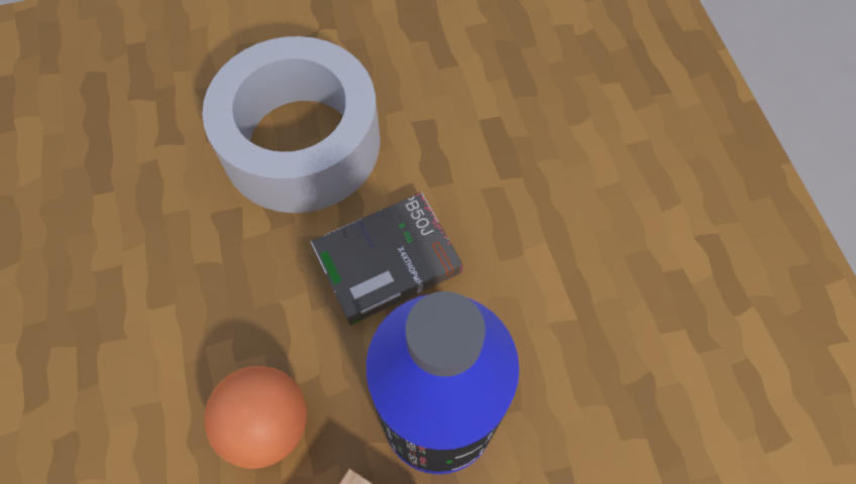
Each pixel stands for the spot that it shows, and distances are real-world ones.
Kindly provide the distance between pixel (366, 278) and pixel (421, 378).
173 millimeters
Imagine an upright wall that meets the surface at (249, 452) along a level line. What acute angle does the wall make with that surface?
37°
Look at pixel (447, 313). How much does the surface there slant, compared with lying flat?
0°
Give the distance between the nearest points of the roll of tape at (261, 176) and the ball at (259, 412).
117 millimeters
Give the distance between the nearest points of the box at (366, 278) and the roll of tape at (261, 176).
26 millimeters
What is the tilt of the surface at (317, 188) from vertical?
0°
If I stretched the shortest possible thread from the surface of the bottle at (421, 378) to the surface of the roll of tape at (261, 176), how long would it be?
129 millimeters
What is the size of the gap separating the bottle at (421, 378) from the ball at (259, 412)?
42 millimeters
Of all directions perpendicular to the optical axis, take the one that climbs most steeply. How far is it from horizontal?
25°
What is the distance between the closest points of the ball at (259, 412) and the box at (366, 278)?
51 millimeters
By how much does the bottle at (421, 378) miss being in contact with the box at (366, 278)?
42 millimeters
